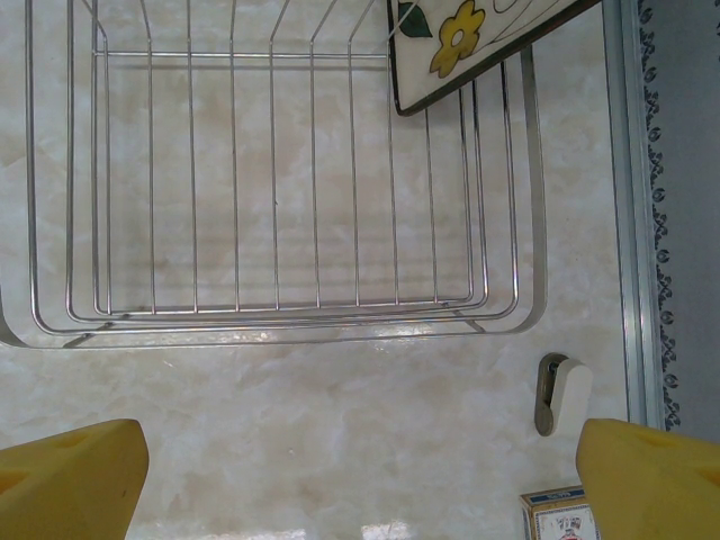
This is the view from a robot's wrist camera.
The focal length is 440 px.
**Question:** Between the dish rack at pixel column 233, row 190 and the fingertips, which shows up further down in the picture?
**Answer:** the fingertips

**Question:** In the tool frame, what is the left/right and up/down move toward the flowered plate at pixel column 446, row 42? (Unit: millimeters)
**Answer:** right by 59 millimetres / up by 85 millimetres

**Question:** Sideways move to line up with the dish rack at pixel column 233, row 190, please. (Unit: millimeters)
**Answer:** left by 101 millimetres

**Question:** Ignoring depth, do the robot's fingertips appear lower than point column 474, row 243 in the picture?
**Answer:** yes

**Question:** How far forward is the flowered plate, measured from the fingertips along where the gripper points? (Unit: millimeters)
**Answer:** 268 millimetres

